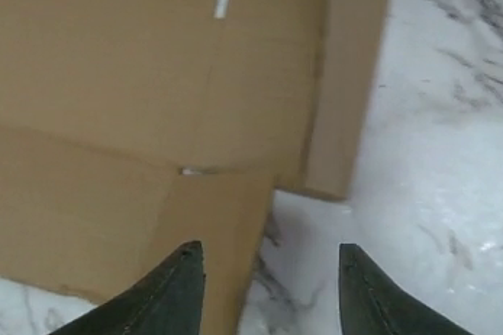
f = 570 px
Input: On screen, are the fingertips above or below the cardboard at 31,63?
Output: In the shot, the fingertips are below the cardboard at 31,63.
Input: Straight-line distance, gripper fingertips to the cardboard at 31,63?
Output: It measures 6 inches.
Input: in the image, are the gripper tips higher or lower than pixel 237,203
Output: The gripper tips are lower in the image.
